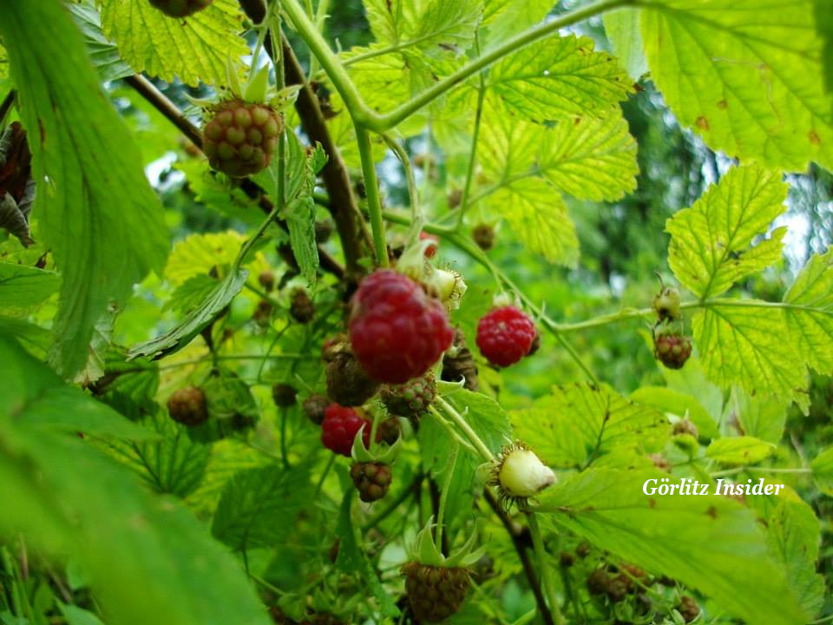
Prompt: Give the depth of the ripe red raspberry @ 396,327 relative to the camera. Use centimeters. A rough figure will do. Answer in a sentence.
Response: The ripe red raspberry @ 396,327 sits 19 centimeters from the camera.

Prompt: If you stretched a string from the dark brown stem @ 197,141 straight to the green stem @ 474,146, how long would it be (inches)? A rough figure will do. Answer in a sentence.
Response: Going straight from the dark brown stem @ 197,141 to the green stem @ 474,146 covers 3 inches.

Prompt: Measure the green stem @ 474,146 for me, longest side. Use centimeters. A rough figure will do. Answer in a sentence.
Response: The estimated length of the green stem @ 474,146 is 5 centimeters.

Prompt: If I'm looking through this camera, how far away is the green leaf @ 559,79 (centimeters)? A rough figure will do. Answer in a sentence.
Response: The green leaf @ 559,79 has a depth from the camera of 28 centimeters.

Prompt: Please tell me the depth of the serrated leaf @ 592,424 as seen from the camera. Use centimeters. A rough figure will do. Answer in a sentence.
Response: The distance between the lens and the serrated leaf @ 592,424 is 30 centimeters.

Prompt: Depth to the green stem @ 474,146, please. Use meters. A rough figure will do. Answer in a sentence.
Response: Looking through the camera, the green stem @ 474,146 is about 0.30 meters away.

